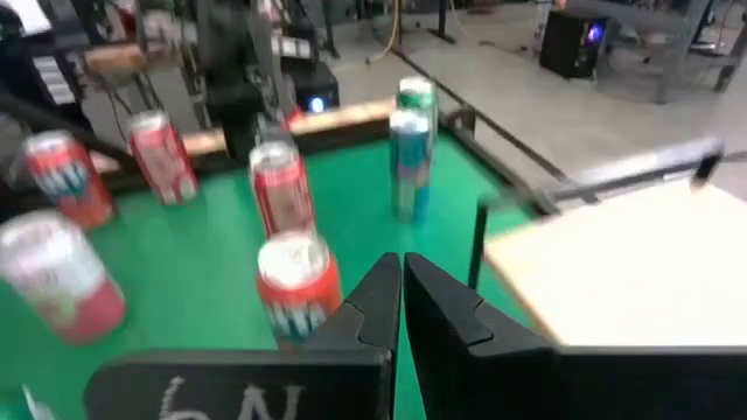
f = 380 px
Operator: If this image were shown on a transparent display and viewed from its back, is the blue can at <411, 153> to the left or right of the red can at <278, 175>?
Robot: left
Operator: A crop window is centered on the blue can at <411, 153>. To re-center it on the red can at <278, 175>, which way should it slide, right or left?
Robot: left
